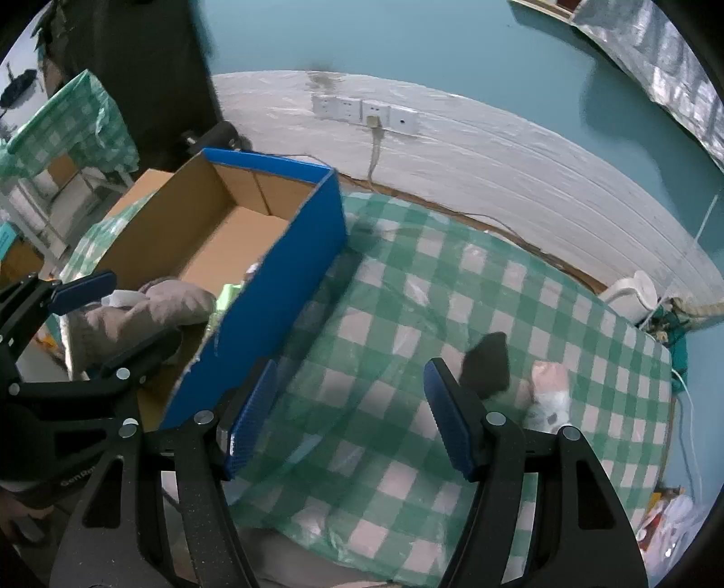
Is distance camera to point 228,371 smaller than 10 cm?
No
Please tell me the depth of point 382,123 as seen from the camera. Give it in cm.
70.5 cm
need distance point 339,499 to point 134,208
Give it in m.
0.601 m
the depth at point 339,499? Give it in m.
0.215 m
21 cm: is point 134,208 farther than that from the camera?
Yes
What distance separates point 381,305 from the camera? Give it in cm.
31.0 cm
